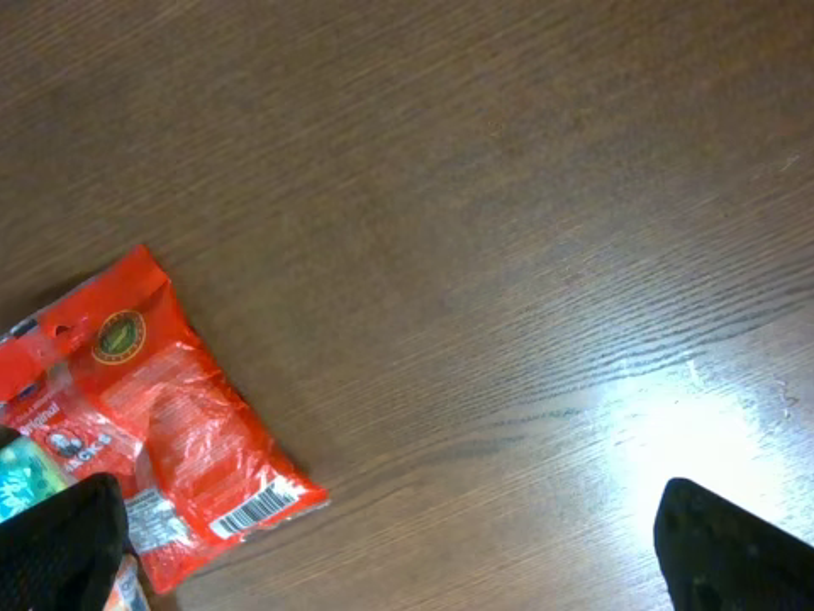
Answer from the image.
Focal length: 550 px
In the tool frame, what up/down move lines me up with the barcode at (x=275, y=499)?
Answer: 14.0 centimeters down
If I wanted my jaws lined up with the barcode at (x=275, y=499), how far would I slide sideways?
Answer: 6.0 centimeters left
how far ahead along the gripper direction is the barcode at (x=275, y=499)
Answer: 14.5 centimeters
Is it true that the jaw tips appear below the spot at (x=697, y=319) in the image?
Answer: yes
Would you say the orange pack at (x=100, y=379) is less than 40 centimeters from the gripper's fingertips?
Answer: yes
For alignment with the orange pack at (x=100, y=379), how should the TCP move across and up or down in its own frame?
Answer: 14.1 centimeters left / 7.3 centimeters down
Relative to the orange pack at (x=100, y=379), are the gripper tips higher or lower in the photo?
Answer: lower
